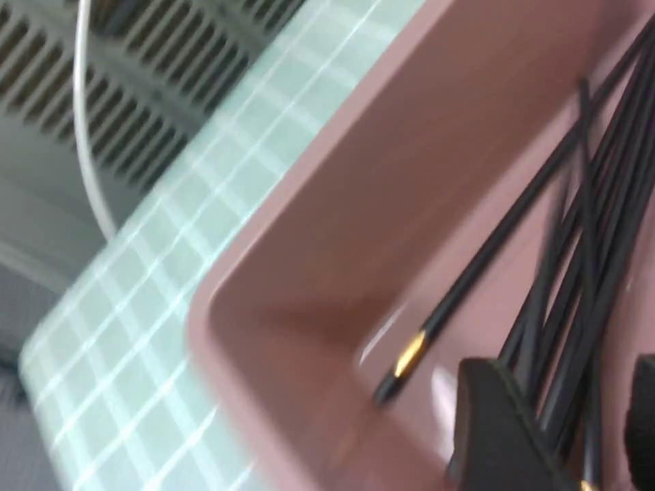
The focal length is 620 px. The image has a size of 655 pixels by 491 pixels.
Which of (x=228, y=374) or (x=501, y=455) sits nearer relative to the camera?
(x=501, y=455)

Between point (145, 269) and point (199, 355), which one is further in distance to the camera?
point (145, 269)

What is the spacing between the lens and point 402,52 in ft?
0.83

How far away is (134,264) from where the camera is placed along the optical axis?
491 millimetres

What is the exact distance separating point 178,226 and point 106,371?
0.399ft

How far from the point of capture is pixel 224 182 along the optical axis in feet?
1.54

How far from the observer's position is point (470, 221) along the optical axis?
0.31 metres

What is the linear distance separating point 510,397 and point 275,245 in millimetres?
171

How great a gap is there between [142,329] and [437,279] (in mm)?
243

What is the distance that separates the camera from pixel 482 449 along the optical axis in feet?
0.31

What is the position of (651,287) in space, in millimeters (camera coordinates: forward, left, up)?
(261, -134, -17)

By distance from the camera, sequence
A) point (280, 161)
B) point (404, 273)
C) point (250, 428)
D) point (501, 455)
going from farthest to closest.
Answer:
1. point (280, 161)
2. point (404, 273)
3. point (250, 428)
4. point (501, 455)

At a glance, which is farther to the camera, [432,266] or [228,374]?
[432,266]

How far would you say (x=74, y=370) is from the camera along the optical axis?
1.563ft

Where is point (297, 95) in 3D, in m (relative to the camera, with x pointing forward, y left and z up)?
(0.463, 0.022, 0.112)

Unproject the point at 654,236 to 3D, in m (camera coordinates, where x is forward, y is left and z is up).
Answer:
(0.268, -0.138, 0.004)

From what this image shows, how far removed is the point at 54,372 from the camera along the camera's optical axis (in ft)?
1.60

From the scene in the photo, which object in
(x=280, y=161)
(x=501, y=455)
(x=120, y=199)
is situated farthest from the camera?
(x=120, y=199)

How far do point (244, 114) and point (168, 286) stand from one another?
0.15 meters

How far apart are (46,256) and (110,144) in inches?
5.69

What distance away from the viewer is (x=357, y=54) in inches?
17.34

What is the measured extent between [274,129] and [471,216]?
0.20 m

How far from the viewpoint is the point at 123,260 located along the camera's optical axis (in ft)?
1.64
